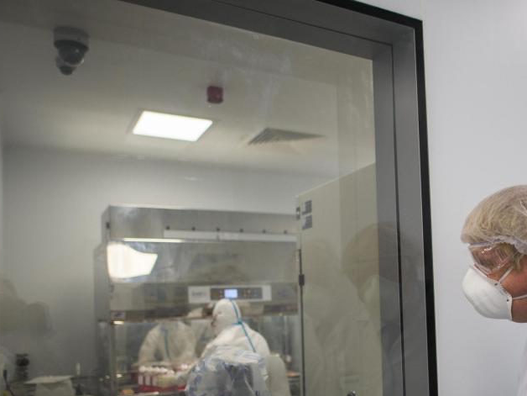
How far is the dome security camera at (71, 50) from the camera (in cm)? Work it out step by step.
Edge pixels: (69, 26), (69, 75)
Physical size ≈ 12.2 cm
Size in pixels = 75 - 26 = 49 px
Focal length ≈ 520 px
Distance = focal length · physical size / size in pixels = 520 · 12.2 / 49 = 129.5 cm
